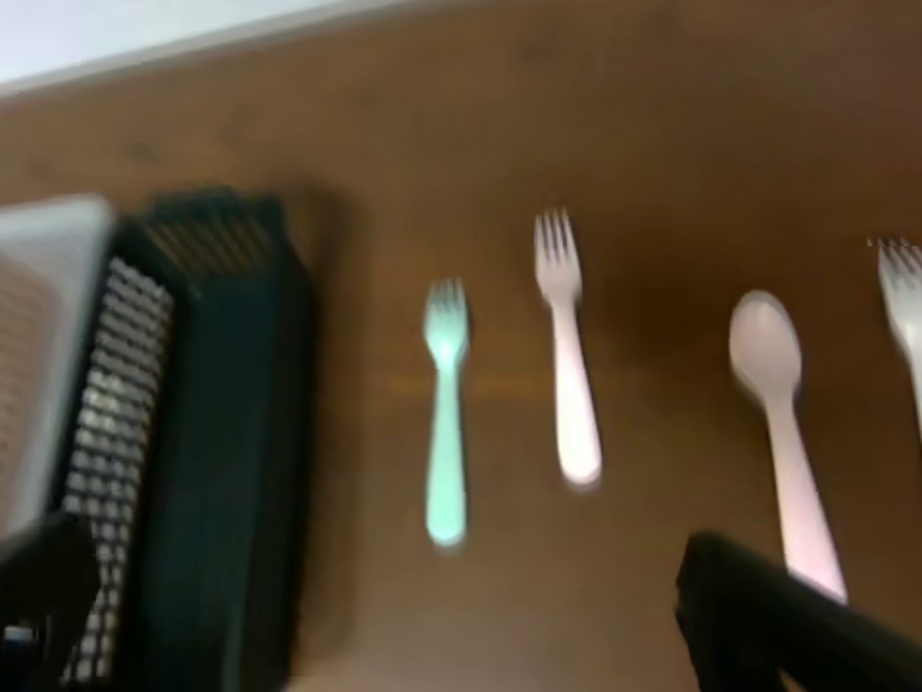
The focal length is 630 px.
> If someone said the mint fork at [442, 416] is to the right of the spoon at [782, 431] in this photo, would they be wrong?
(A) no
(B) yes
B
> A person faces the camera. To push the mint fork at [442, 416] toward the spoon at [782, 431], which way should they slide it, their left or right?
(A) left
(B) right
A
